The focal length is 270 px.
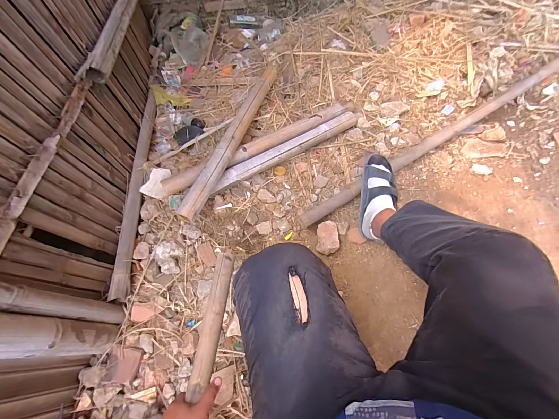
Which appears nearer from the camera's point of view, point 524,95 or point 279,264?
point 279,264

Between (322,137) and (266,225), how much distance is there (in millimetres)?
396

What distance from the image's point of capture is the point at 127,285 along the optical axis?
794 mm

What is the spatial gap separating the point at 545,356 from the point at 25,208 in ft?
3.190

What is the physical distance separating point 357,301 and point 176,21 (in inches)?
65.22

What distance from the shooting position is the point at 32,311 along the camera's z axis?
1.793 feet

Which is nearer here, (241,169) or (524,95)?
(241,169)

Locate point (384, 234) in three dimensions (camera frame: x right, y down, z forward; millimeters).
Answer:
(279, 67, 707)

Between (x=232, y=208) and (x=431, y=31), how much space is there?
133.0 centimetres

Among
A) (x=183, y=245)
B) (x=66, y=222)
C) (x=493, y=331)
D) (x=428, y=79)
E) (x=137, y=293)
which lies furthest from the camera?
(x=428, y=79)

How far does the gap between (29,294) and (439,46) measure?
5.760ft

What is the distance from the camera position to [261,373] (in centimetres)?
38.6

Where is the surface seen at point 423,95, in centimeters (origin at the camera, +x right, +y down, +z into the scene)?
(62.2, -49.0, 115.0)

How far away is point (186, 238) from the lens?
90.4cm

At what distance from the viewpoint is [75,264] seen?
27.80 inches

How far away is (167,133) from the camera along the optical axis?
3.905ft

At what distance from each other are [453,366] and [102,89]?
4.108 ft

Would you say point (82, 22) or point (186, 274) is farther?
point (82, 22)

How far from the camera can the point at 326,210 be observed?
0.883 m

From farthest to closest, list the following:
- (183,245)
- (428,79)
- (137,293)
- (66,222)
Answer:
(428,79), (183,245), (137,293), (66,222)

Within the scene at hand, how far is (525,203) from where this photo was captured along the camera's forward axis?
3.017 ft

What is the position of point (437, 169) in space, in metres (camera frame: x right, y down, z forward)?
(0.586, -0.148, 0.986)

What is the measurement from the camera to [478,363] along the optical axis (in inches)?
14.36
